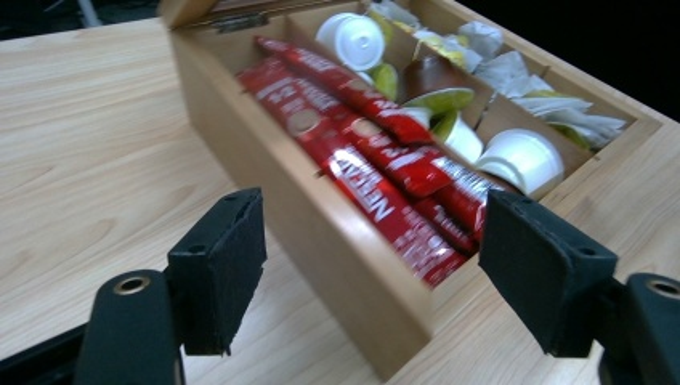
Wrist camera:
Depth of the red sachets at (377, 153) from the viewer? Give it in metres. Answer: It's 0.165m away.
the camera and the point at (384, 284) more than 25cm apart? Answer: No
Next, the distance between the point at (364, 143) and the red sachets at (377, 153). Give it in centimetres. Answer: Around 0.9cm, point to point.
